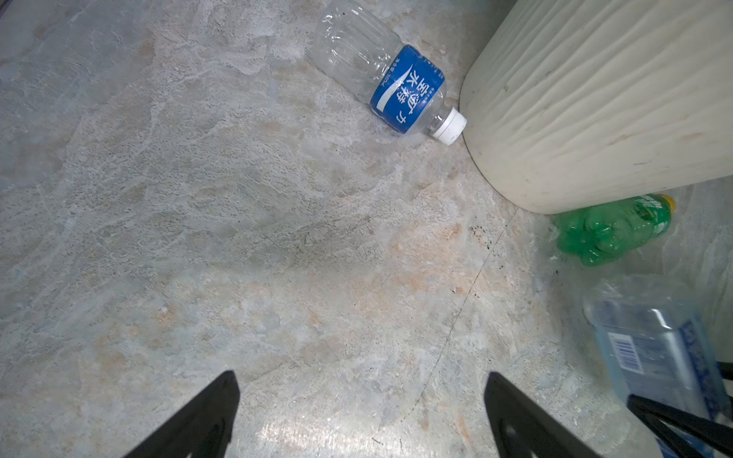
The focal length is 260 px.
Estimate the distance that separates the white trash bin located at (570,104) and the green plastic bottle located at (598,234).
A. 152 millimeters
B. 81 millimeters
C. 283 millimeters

A

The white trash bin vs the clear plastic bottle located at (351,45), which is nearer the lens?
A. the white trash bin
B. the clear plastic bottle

A

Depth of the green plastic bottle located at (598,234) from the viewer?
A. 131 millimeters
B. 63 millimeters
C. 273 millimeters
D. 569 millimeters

C

